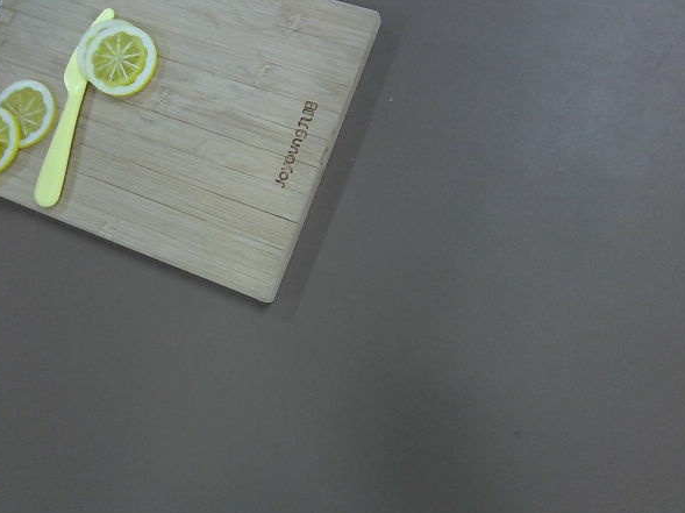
camera depth of point (311, 271) (centimeters) ... 41.2
real distance point (569, 344) to point (397, 393) (centimeters) ... 12.6
viewer distance to point (569, 344) (centimeters) ... 37.8
depth reading for point (651, 20) (centimeters) ... 39.3
distance from camera to point (523, 500) (centimeters) ... 37.1
